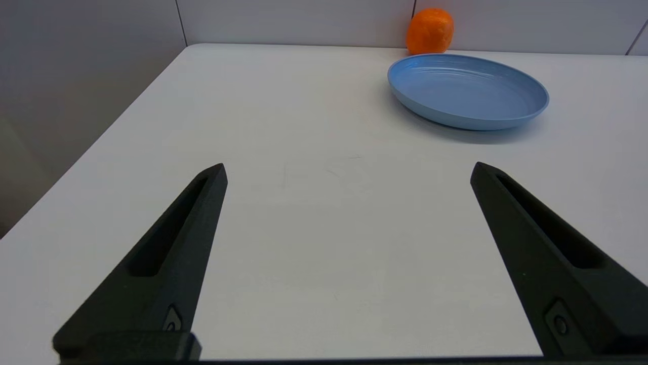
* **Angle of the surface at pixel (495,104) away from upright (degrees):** 89
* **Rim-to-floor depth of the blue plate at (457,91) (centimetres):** 2.3
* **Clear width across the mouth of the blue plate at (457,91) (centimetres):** 19.0
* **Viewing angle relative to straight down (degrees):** 49
